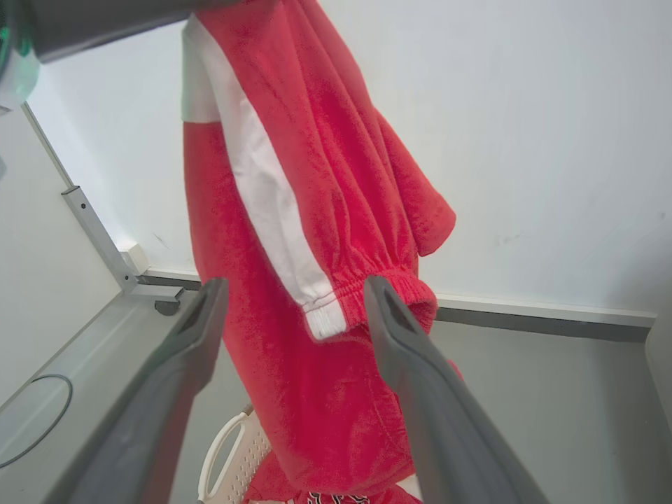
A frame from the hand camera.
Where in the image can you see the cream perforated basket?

<253, 455>

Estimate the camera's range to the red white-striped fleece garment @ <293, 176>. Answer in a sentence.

From where the picture was taken, the red white-striped fleece garment @ <293, 176> is about 0.150 meters away.

